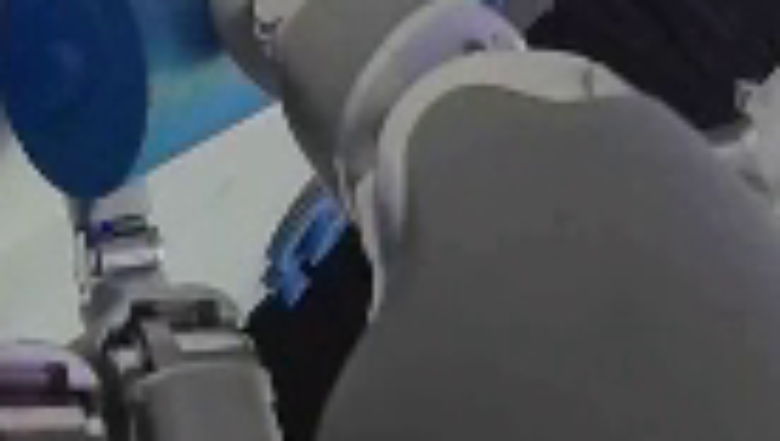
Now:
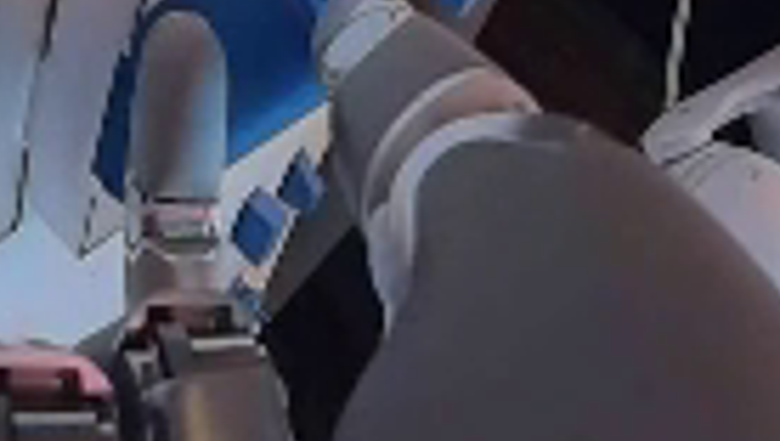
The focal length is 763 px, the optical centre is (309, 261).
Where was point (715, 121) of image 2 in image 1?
out of view
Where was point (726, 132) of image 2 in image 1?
out of view
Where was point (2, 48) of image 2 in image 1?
out of view
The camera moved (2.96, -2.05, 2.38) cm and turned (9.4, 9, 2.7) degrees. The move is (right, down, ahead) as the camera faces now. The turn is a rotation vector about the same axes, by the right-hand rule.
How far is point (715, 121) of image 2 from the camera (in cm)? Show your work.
Match in image 1: out of view, so can't triangulate
Depth by eye ≈ 35.8 cm
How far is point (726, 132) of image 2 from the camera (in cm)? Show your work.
Match in image 1: out of view, so can't triangulate
Depth by eye ≈ 36.0 cm
